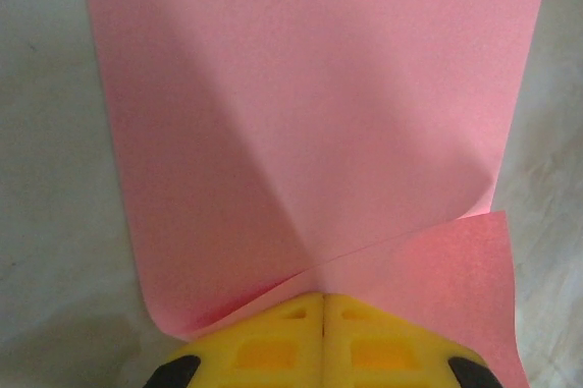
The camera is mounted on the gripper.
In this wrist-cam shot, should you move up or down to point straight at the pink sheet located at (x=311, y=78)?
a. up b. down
a. up
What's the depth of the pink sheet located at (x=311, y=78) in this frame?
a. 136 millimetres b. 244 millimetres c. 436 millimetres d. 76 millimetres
d. 76 millimetres
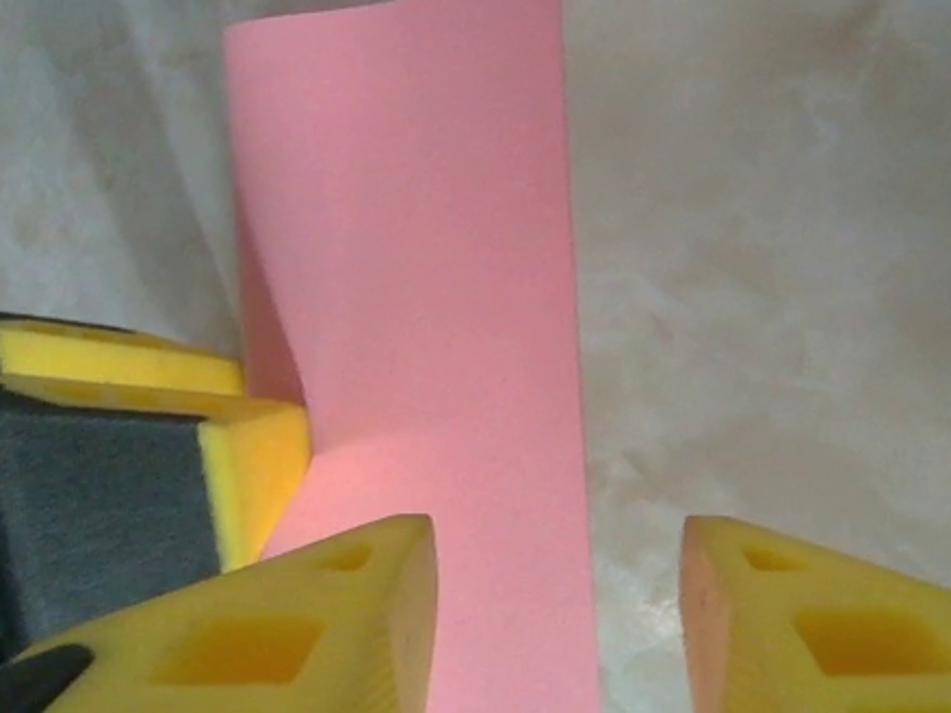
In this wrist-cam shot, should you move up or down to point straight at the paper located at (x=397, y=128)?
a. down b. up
b. up
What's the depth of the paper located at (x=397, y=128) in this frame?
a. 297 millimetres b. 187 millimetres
b. 187 millimetres
